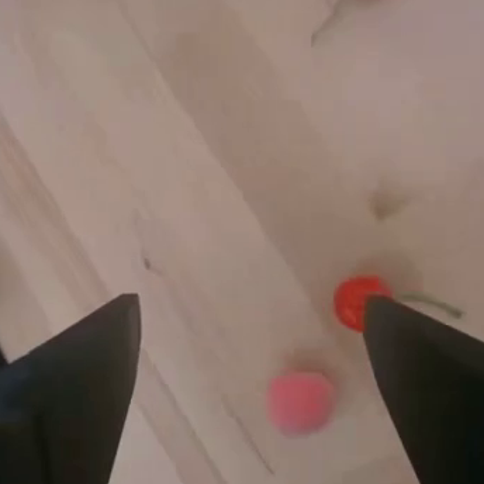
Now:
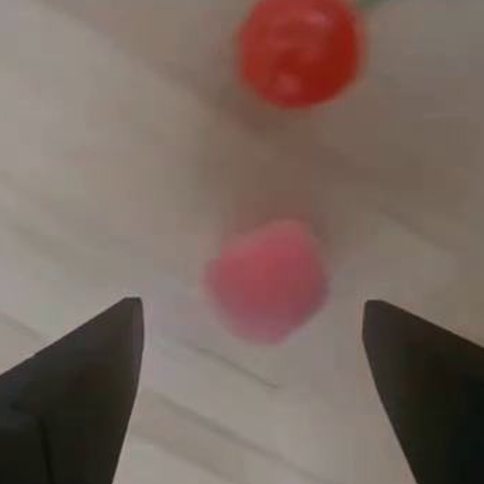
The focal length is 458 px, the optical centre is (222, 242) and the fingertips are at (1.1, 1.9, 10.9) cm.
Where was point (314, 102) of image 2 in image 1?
[360, 331]
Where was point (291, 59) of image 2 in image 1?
[357, 308]
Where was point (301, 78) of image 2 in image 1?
[358, 318]
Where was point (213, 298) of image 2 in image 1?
[268, 399]
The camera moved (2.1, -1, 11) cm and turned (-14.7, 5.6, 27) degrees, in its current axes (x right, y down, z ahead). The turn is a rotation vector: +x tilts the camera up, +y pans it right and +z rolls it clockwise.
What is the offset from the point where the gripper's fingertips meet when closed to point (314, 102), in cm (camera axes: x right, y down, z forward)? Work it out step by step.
In image 1: (360, 331)
Lens distortion: small
Without the rotation = (360, 331) rotated by (14.7, -5.6, -27) degrees = (311, 156)
Shift in y = 156 - 102 = 54 px
Pixels from centre = 156 - 242 = -86 px
Depth = (focal length · move down - pixels from centre · move ahead) / shift = (458 · (-1) - (-86) · 11) / 54 = (-458 - (-946)) / 54 = 488 / 54 = 9.0 cm
Right of the camera = (x - centre x) · depth / focal length = (314 - 222) · 9.0 / 458 = 1.8 cm
Down from the camera = (y - centre y) · depth / focal length = (102 - 242) · 9.0 / 458 = -2.8 cm
From the fingertips = (right, down, depth) - fingertips = (1.8, -2.8, 9.0) - (1.1, 1.9, 10.9) = (0.7, -4.7, -1.9) cm
Would closing now pinch that exact spot? no
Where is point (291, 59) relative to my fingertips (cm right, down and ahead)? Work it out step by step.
In image 1: (357, 308)
Lens distortion: small
Without the rotation = (357, 308) rotated by (14.7, -5.6, -27) degrees = (300, 136)
Shift in y = 136 - 59 = 77 px
Pixels from centre = 136 - 242 = -106 px
Depth = (focal length · move down - pixels from centre · move ahead) / shift = (458 · (-1) - (-106) · 11) / 77 = (-458 - (-1166)) / 77 = 708 / 77 = 9.2 cm
Right of the camera = (x - centre x) · depth / focal length = (291 - 222) · 9.2 / 458 = 1.4 cm
Down from the camera = (y - centre y) · depth / focal length = (59 - 242) · 9.2 / 458 = -3.7 cm
From the fingertips = (right, down, depth) - fingertips = (1.4, -3.7, 9.2) - (1.1, 1.9, 10.9) = (0.3, -5.6, -1.7) cm
Would closing now pinch that exact spot? no
